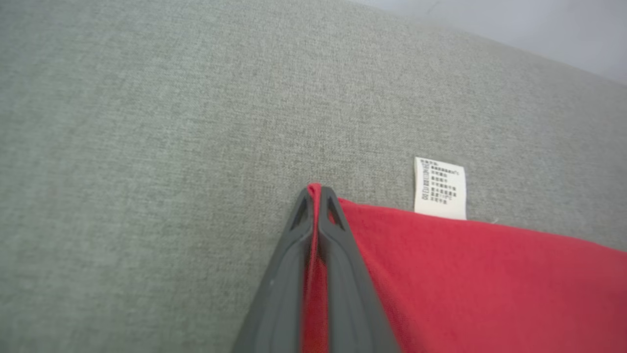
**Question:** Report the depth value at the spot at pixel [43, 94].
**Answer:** Estimated at 3.8 in.

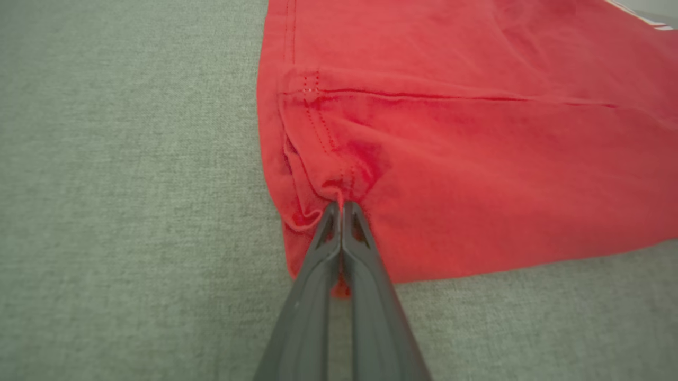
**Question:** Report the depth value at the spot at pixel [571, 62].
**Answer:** Estimated at 5.9 in.

